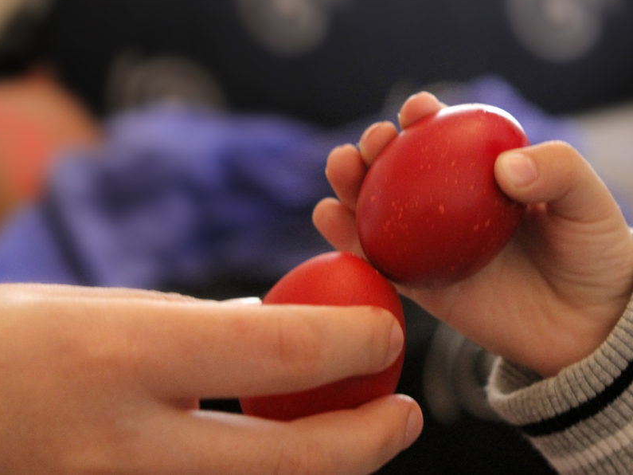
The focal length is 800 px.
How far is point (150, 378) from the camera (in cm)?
16.8
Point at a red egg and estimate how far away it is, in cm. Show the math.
Location: (439, 197)
Opposite edges: (392, 280), (492, 107)
Size in pixels = √((492 − 392)² + (280 − 107)²) = 200 px
Physical size ≈ 5.5 cm
Distance = focal length × physical size / size in pixels = 800 × 5.5 / 200 = 22.0 cm
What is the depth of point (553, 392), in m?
0.24
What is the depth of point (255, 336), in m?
0.17
